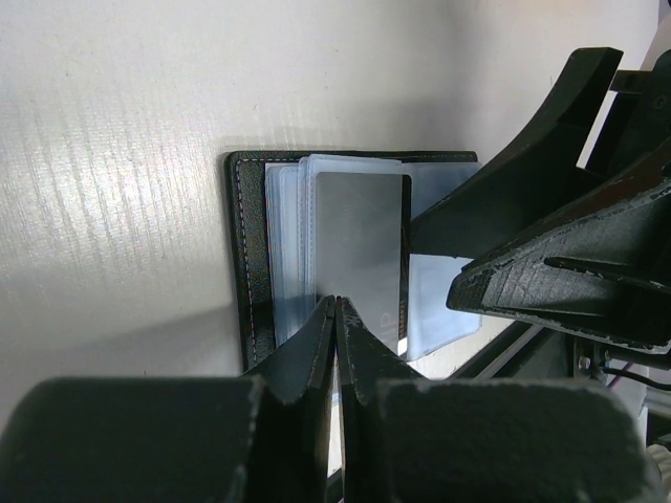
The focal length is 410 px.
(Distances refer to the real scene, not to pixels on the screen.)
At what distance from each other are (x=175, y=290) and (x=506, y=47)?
243 mm

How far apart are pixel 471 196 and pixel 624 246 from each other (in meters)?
0.06

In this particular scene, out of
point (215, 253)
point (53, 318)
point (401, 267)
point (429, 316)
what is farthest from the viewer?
point (429, 316)

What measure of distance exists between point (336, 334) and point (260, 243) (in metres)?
0.04

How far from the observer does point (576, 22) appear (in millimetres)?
332

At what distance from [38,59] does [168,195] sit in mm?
41

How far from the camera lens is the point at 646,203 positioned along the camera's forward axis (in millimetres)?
124

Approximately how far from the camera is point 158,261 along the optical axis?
11.5cm

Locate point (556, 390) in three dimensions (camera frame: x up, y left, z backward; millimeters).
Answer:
(-10, -17, -32)

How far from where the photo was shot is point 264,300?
136mm

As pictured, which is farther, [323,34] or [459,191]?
[459,191]

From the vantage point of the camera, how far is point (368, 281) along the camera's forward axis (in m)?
0.16

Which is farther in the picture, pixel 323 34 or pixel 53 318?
pixel 323 34

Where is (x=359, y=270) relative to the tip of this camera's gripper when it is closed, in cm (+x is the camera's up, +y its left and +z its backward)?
(1.2, -1.0, -0.8)

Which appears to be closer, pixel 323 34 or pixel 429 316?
pixel 323 34

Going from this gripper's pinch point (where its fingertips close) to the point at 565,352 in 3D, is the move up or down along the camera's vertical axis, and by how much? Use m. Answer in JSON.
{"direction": "down", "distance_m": 0.070}

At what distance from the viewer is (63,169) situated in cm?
9.7

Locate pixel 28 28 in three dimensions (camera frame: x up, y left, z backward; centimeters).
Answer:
(5.1, 6.8, -9.0)

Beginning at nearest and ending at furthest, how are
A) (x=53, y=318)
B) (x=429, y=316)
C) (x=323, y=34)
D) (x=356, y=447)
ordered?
(x=356, y=447) < (x=53, y=318) < (x=323, y=34) < (x=429, y=316)

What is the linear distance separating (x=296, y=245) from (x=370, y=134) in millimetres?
64

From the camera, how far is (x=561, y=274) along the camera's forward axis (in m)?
0.14

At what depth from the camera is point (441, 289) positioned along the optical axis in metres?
0.20

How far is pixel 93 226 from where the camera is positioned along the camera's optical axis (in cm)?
10.2

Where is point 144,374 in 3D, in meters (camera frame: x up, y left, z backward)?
(-0.033, 0.054, -0.115)

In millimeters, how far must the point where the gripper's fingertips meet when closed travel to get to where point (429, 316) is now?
65

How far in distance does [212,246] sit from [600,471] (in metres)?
0.11

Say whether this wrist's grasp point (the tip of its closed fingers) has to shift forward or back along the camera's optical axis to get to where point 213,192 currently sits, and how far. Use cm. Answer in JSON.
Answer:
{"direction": "back", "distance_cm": 2.5}
